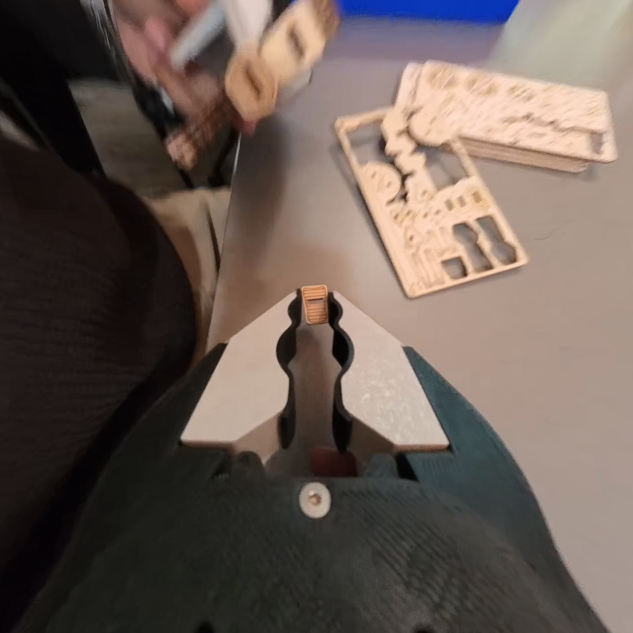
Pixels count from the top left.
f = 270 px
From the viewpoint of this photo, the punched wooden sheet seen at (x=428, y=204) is 0.201 meters away.
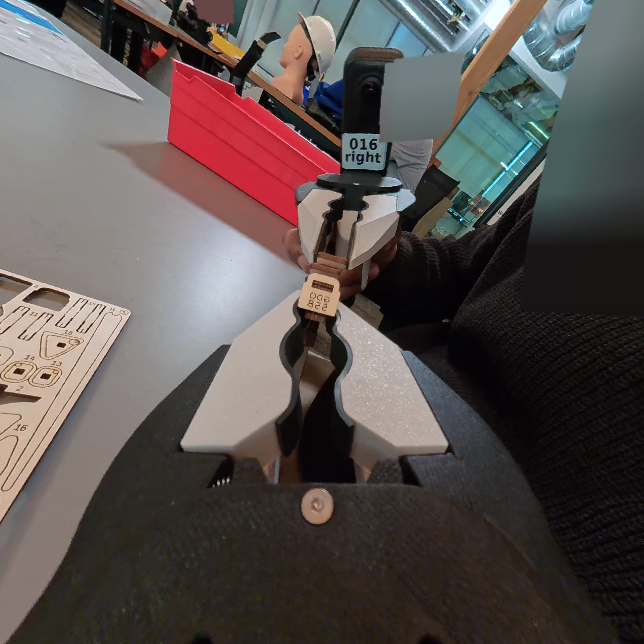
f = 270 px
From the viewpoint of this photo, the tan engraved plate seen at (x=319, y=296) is 0.116 meters away.
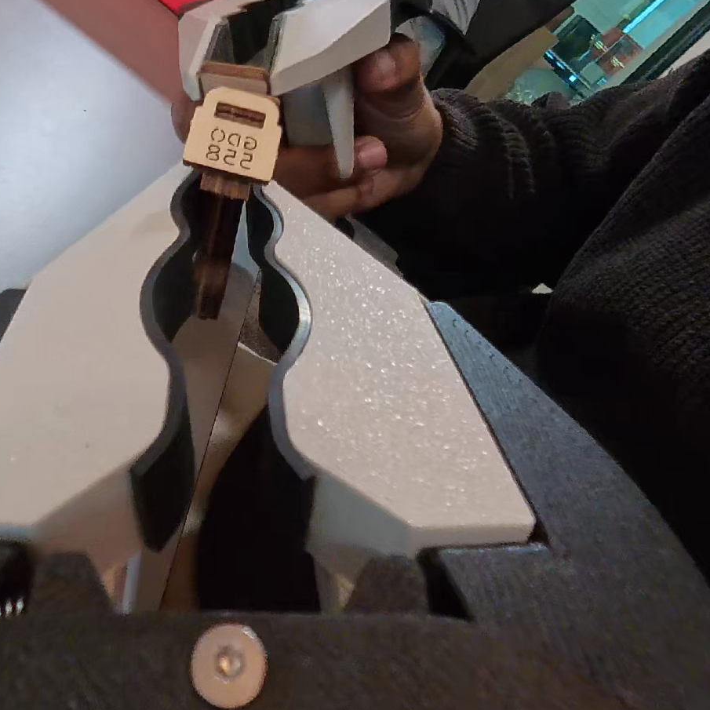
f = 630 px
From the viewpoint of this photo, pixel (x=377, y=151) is 0.242 meters away.
